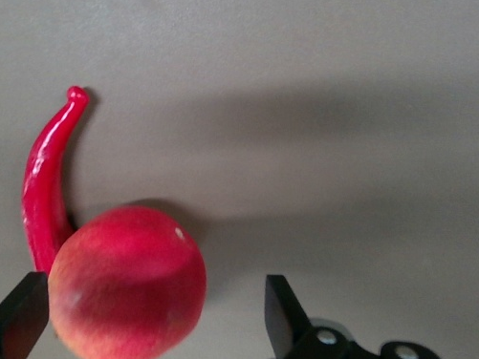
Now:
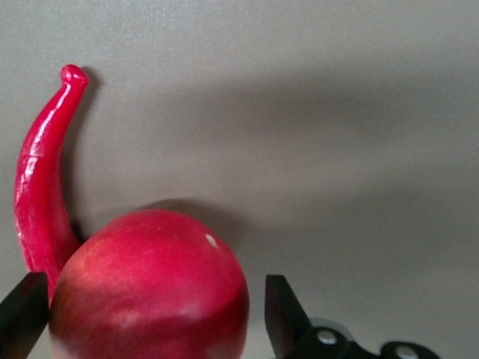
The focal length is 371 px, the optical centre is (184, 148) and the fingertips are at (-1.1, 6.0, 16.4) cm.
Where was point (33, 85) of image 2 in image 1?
[43, 99]
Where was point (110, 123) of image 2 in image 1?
[105, 134]
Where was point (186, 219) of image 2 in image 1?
[162, 214]
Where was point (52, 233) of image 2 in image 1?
[51, 221]
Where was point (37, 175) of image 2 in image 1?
[42, 173]
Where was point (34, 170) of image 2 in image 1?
[40, 169]
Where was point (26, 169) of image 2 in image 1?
[33, 168]
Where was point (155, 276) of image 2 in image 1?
[132, 257]
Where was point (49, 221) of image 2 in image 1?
[49, 210]
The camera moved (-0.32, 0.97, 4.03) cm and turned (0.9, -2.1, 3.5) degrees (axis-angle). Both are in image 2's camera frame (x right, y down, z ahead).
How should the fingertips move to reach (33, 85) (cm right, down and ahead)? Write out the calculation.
Same point in image 1: (43, 99)
Lens distortion: small
With the camera's turn undone = (43, 99) rotated by (-0.9, 2.1, -3.5) degrees = (56, 114)
Parallax in y = 114 − 85 = 29 px
Pixels from centre = 114 − 148 = -34 px
Depth = (focal length × move down − pixels from centre × move ahead) / parallax = (371 × 0.97 − (-34) × 4.03) / 29 = (359.87 − (-137.02)) / 29 = 496.89 / 29 = 17.1 cm
Right of the camera = (x − centre x) × depth / focal length = (33 − 184) × 17.1 / 371 = -7.0 cm
Down from the camera = (y − centre y) × depth / focal length = (85 − 148) × 17.1 / 371 = -2.9 cm
Offset = (right, down, depth) − fingertips = (-7.0, -2.9, 17.1) − (-1.1, 6.0, 16.4) = (-5.9, -8.9, 0.7) cm
Between the fingers? no
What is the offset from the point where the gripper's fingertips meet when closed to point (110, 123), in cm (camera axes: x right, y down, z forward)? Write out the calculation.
Same point in image 1: (105, 134)
Lens distortion: small
With the camera's turn undone = (105, 134) rotated by (-0.9, 2.1, -3.5) degrees = (119, 144)
Parallax in y = 144 − 123 = 21 px
Pixels from centre = 144 − 148 = -4 px
Depth = (focal length × move down − pixels from centre × move ahead) / parallax = (371 × 0.97 − (-4) × 4.03) / 21 = (359.87 − (-16.12)) / 21 = 375.99 / 21 = 17.9 cm
Right of the camera = (x − centre x) × depth / focal length = (110 − 184) × 17.9 / 371 = -3.6 cm
Down from the camera = (y − centre y) × depth / focal length = (123 − 148) × 17.9 / 371 = -1.2 cm
Offset = (right, down, depth) − fingertips = (-3.6, -1.2, 17.9) − (-1.1, 6.0, 16.4) = (-2.5, -7.2, 1.5) cm
Between the fingers? no
